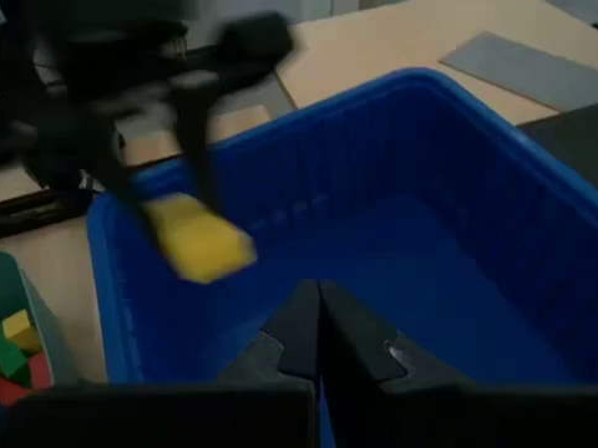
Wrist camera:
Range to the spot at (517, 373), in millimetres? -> about 454 mm
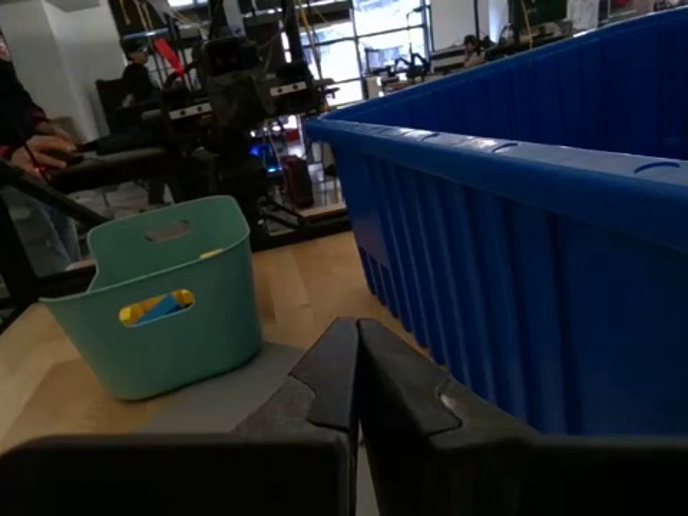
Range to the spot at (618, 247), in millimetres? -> about 149 mm
